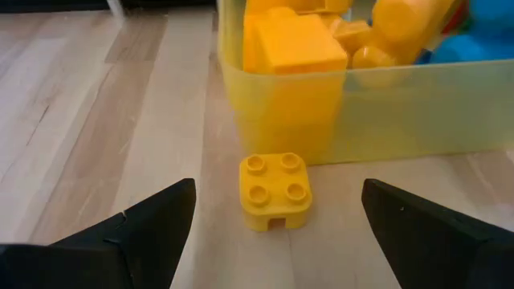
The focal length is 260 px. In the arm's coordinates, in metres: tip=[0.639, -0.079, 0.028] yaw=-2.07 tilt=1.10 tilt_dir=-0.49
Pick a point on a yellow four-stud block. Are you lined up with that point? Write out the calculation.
Yellow four-stud block: pixel (275, 191)
Spot straight below the gripper: (282, 198)
Error right in the picture ≈ -0.003 m
Error up in the picture ≈ 0.004 m
Picture right, in the arm's axes = (cos(yaw), sin(yaw)) = (cos(-2.07), sin(-2.07)) = (-0.479, -0.878)
Picture up, in the arm's axes = (-sin(yaw), cos(yaw)) = (0.878, -0.479)
Move = error right · picture right + error up · picture up = -0.003 · (-0.479, -0.878) + 0.004 · (0.878, -0.479) = (0.005, 0.001) m
Target = tip + move = (0.639, -0.079) + (0.005, 0.001) = (0.644, -0.078) m
Length of the move = √(0.005² + 0.001²) = 0.005 m
Lined up (within 0.02 m)? 0.005 < 0.02, so yes
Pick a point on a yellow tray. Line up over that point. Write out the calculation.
Yellow tray: pixel (385, 113)
Spot straight below the gripper: (282, 198)
Error right in the picture ≈ 0.048 m
Error up in the picture ≈ 0.031 m
Picture right, in the arm's axes = (cos(yaw), sin(yaw)) = (cos(-2.07), sin(-2.07)) = (-0.479, -0.878)
Picture up, in the arm's axes = (-sin(yaw), cos(yaw)) = (0.878, -0.479)
Move = error right · picture right + error up · picture up = 0.048 · (-0.479, -0.878) + 0.031 · (0.878, -0.479) = (0.004, -0.057) m
Target = tip + move = (0.639, -0.079) + (0.004, -0.057) = (0.643, -0.136) m
Length of the move = √(0.004² + (-0.057)²) = 0.057 m
Already lined up (within 0.02 m)? 0.057 ≥ 0.02, so no
